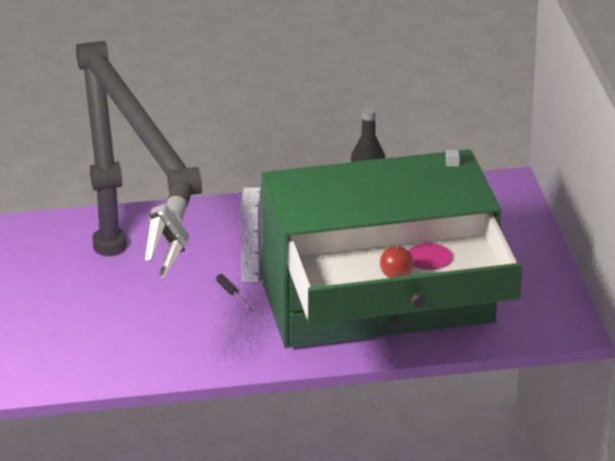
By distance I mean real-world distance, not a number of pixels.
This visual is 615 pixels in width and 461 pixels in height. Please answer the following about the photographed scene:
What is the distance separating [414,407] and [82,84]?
1.853 metres

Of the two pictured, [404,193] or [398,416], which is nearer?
[404,193]

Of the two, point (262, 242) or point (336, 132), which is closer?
point (262, 242)

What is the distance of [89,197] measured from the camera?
7.042m

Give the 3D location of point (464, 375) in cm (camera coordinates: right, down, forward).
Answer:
(39.3, 36.2, 634.1)

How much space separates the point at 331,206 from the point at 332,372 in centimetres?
33.9

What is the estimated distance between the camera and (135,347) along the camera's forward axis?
5273 millimetres

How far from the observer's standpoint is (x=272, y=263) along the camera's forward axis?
5300 millimetres

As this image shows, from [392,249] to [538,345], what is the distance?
0.404m

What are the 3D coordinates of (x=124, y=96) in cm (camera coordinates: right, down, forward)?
(-38.5, -28.2, 532.9)

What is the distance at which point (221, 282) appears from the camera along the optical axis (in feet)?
17.872

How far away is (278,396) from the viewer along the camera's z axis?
6268 millimetres

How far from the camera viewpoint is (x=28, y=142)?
23.915 ft

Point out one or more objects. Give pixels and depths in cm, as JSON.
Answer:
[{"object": "coaster", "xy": [430, 255], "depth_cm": 520.0}]

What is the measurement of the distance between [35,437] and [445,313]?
4.288 ft

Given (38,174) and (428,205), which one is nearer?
(428,205)

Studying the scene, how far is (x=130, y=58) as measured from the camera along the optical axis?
7707 mm

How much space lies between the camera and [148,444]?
6107 mm
